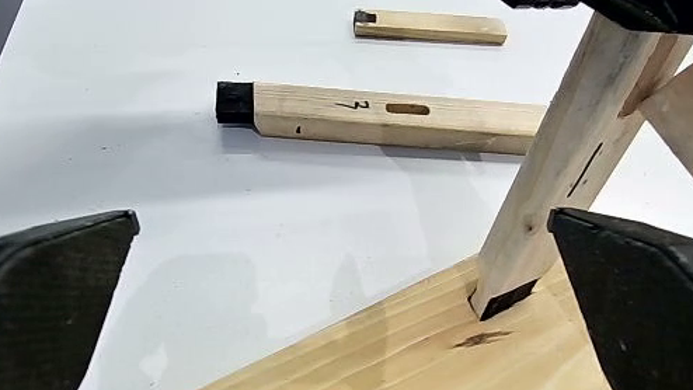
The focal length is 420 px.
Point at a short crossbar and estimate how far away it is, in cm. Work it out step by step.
Pixel: (429, 25)
Edges: (353, 23), (507, 32)
Size in pixels = sqrt((507 - 353)^2 + (32 - 23)^2) = 154 px
True size: about 13.6 cm
Distance = focal length * true size / size in pixels = 420 * 13.6 / 154 = 37.1 cm
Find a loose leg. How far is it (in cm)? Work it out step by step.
Pixel: (382, 115)
Edges: (376, 144), (380, 93)
Size in pixels = sqrt((380 - 376)^2 + (144 - 93)^2) = 51 px
True size: about 3.8 cm
Distance = focal length * true size / size in pixels = 420 * 3.8 / 51 = 31.3 cm
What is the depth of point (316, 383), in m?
0.190
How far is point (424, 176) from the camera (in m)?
0.296
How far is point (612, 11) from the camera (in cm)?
11.4
